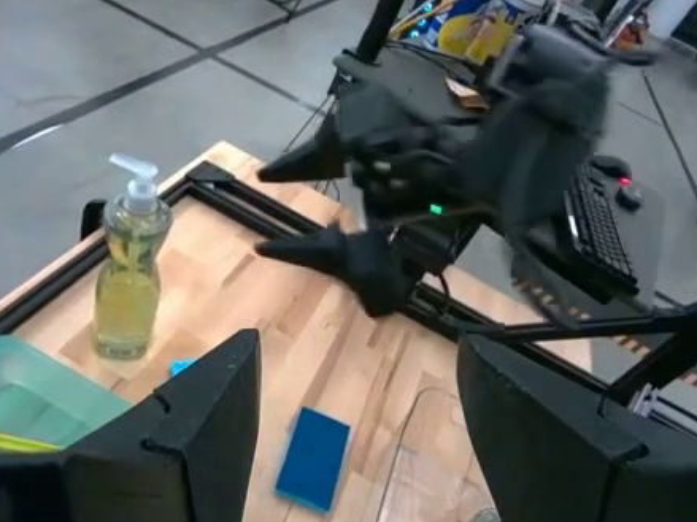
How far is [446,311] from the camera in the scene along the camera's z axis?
82.9 cm

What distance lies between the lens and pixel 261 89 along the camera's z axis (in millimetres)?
2961

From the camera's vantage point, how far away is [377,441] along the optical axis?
0.625m

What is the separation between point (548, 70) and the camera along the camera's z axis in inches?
13.64

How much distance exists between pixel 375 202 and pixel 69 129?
2185 mm

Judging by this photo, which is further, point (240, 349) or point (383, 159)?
point (383, 159)

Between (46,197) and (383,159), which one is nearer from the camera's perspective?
(383,159)

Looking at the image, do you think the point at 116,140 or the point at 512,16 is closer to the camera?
the point at 512,16

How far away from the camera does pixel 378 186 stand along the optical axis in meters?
0.353

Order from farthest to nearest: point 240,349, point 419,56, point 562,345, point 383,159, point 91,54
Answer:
point 91,54, point 419,56, point 562,345, point 383,159, point 240,349

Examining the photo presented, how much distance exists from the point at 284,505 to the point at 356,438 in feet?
0.407

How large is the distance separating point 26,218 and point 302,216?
4.408 ft

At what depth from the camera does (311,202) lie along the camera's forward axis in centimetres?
92.5

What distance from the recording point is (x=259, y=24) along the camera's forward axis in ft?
11.770

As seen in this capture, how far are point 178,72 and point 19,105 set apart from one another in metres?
0.886

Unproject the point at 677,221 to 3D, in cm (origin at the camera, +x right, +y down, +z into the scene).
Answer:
(223.3, -27.0, 361.1)

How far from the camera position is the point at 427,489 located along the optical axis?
1.990 ft

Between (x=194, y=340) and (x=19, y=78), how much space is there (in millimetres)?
2244

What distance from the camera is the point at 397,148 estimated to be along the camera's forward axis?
331mm

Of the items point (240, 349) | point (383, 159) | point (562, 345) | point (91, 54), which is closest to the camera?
point (240, 349)

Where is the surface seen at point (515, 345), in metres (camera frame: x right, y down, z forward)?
(0.266, 0.135, 0.839)

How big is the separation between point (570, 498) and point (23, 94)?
2.658 meters

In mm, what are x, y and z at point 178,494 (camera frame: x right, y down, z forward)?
(-20, 27, 59)
